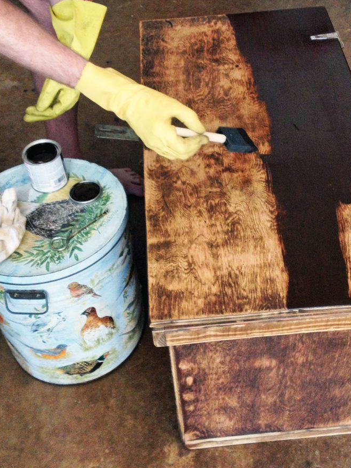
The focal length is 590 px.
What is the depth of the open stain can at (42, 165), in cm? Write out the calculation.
Opposite edges: (38, 139), (51, 193)
True size: about 13.2 cm
Size in pixels = sqrt((51 - 38)^2 + (193 - 139)^2) = 56 px
Distance = focal length * true size / size in pixels = 590 * 13.2 / 56 = 139.1 cm
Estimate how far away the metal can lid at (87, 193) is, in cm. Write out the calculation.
Opposite edges: (69, 192), (100, 192)
True size: about 7.7 cm
Size in pixels = 100 - 69 = 31 px
Distance = focal length * true size / size in pixels = 590 * 7.7 / 31 = 146.5 cm
